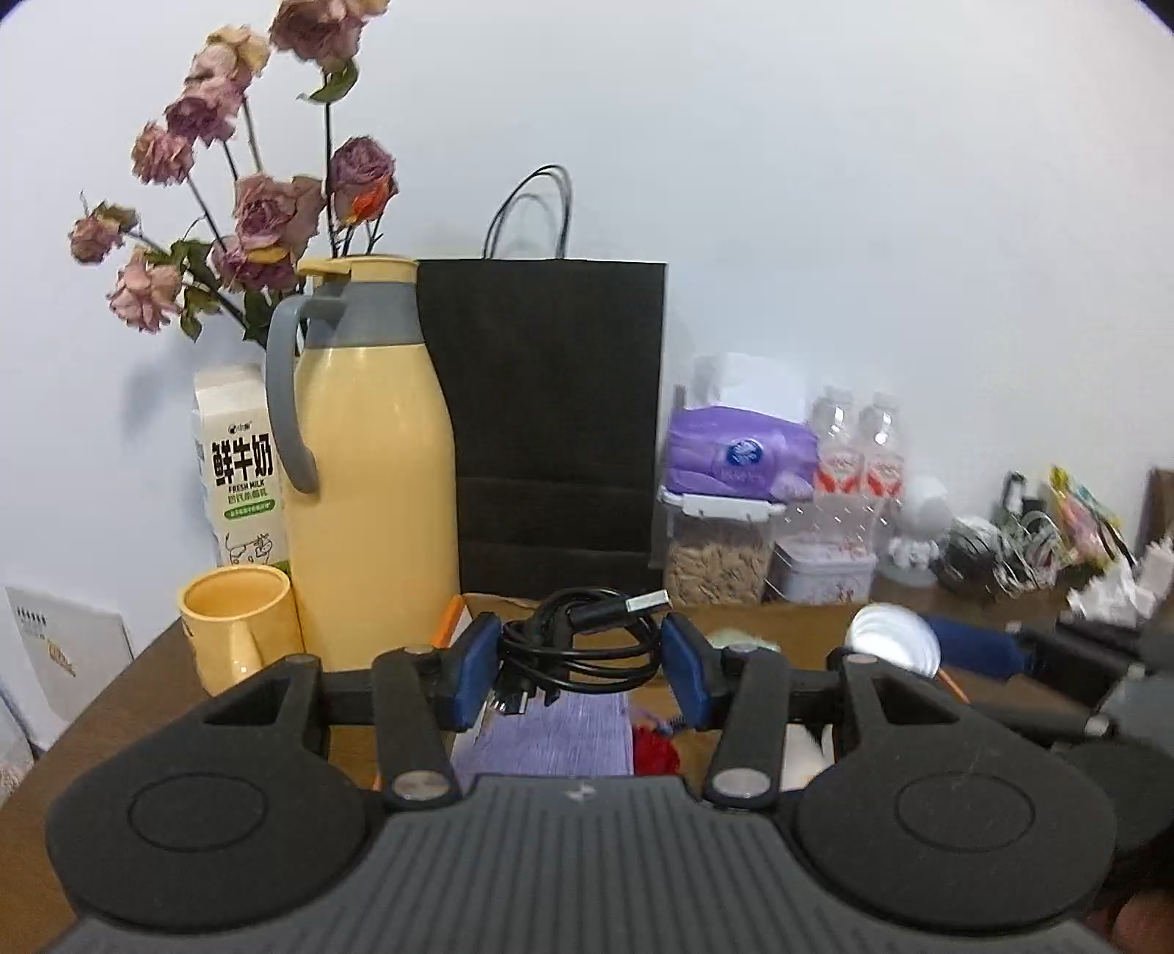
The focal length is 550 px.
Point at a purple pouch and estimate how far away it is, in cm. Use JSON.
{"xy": [719, 452], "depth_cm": 47.3}
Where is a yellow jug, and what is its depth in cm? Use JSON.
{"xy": [365, 435], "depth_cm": 34.1}
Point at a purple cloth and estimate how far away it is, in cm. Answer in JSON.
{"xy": [572, 737], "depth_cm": 27.9}
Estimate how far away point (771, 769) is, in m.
0.062
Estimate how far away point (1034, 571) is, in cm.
56.9
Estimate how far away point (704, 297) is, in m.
0.568
